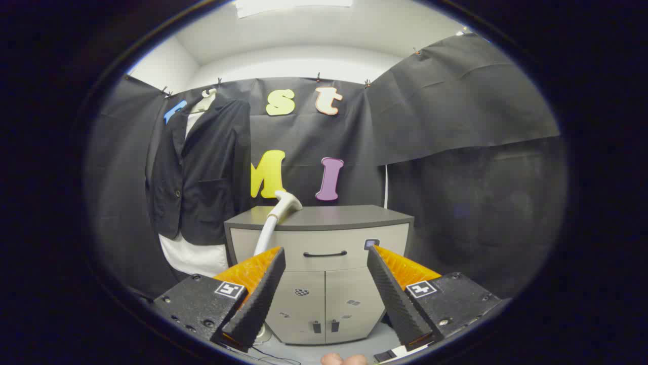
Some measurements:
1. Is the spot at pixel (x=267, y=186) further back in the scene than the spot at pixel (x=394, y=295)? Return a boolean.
True
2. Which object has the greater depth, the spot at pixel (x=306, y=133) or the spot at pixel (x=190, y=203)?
spot at pixel (x=306, y=133)
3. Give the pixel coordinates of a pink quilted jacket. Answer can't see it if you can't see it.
can't see it
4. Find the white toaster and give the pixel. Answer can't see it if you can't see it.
can't see it
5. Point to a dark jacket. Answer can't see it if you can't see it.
(x=199, y=172)
